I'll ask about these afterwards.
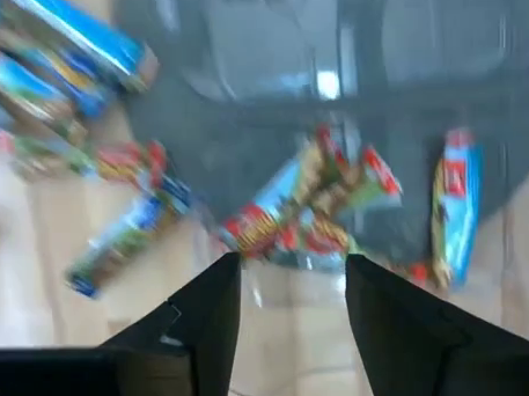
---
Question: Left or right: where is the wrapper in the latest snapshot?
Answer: right

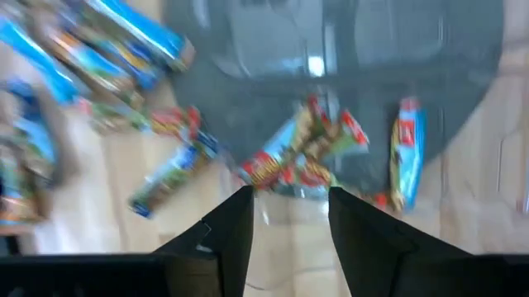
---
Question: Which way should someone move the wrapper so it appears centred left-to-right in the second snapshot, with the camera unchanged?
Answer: left

